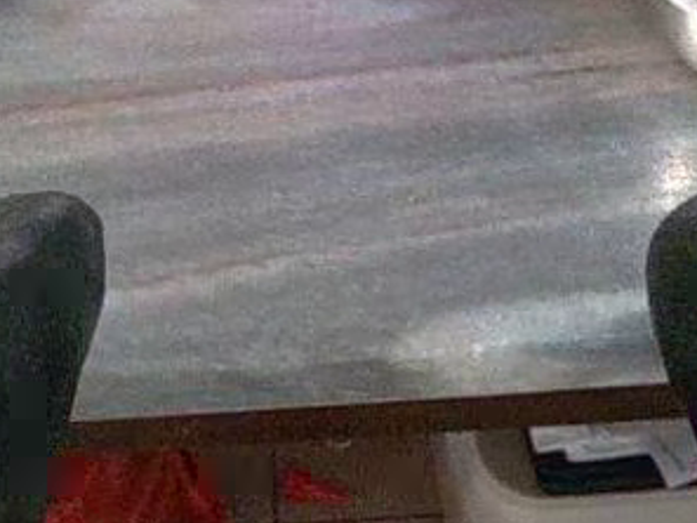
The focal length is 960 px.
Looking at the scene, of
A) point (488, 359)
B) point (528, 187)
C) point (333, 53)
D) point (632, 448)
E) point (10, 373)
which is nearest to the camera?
point (10, 373)

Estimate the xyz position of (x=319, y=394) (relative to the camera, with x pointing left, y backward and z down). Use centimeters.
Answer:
(0.5, -16.6, 2.3)

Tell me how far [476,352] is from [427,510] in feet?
2.546

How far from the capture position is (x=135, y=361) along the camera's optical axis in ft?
0.531

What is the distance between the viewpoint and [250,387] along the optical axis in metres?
0.164

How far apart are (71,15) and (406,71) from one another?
8.3 centimetres

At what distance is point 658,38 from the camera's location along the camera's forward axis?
22.8cm

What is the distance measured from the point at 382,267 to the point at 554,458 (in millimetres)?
571

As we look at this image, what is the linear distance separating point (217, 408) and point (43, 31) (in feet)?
0.361

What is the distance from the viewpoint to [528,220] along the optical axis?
0.608 feet

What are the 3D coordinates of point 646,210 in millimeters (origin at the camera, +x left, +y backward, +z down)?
(-58, -188, -10)

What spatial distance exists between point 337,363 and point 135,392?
0.035 m

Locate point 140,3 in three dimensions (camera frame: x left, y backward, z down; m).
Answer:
(0.052, -0.232, -0.064)

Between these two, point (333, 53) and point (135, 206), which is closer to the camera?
point (135, 206)

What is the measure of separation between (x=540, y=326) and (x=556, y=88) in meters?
0.068

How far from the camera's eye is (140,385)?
0.162 m

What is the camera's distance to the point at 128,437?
0.543ft

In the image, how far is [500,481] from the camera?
72.0 centimetres

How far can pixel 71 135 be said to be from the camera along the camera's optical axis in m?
0.197

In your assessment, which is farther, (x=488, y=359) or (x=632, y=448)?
(x=632, y=448)

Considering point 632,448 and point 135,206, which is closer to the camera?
point 135,206

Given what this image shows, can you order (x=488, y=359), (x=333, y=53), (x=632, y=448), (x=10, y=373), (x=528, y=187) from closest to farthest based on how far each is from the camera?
(x=10, y=373), (x=488, y=359), (x=528, y=187), (x=333, y=53), (x=632, y=448)

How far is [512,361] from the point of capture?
16.9 centimetres
